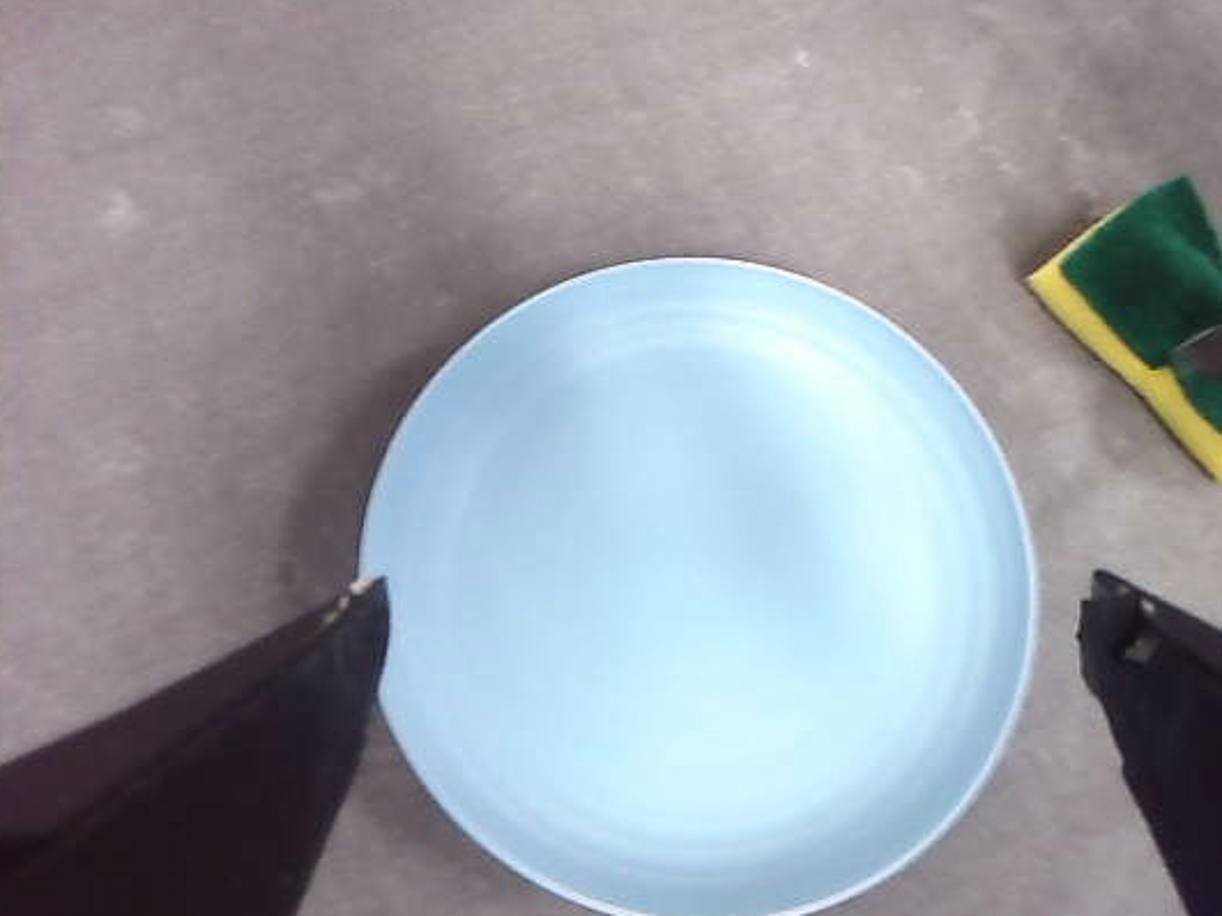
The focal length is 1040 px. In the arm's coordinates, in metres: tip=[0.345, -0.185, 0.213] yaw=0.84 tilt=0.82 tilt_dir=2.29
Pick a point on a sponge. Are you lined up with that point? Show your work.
Sponge: at (1138, 284)
Where the gripper would land, going straight down: (656, 780)
Offset right in the picture ~ 0.163 m
Offset up in the picture ~ 0.164 m
Picture right, in the arm's axes = (cos(yaw), sin(yaw)) = (cos(0.84), sin(0.84)) = (0.667, 0.745)
Picture up, in the arm's axes = (-sin(yaw), cos(yaw)) = (-0.745, 0.667)
Move = offset right * picture right + offset up * picture up = 0.163 * (0.667, 0.745) + 0.164 * (-0.745, 0.667) = (-0.013, 0.231) m
Target = tip + move = (0.345, -0.185) + (-0.013, 0.231) = (0.332, 0.046) m
Distance to move = sqrt((-0.013)**2 + 0.231**2) = 0.231 m
Lined up (within 0.02 m)? 0.231 >= 0.02, so no
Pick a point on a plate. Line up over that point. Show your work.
Plate: at (698, 530)
Where the gripper would land, going straight down: (656, 780)
Offset right in the picture ~ 0.011 m
Offset up in the picture ~ 0.076 m
Picture right, in the arm's axes = (cos(yaw), sin(yaw)) = (cos(0.84), sin(0.84)) = (0.667, 0.745)
Picture up, in the arm's axes = (-sin(yaw), cos(yaw)) = (-0.745, 0.667)
Move = offset right * picture right + offset up * picture up = 0.011 * (0.667, 0.745) + 0.076 * (-0.745, 0.667) = (-0.049, 0.059) m
Target = tip + move = (0.345, -0.185) + (-0.049, 0.059) = (0.296, -0.126) m
Distance to move = sqrt((-0.049)**2 + 0.059**2) = 0.077 m
Lined up already (within 0.02 m)? 0.077 >= 0.02, so no
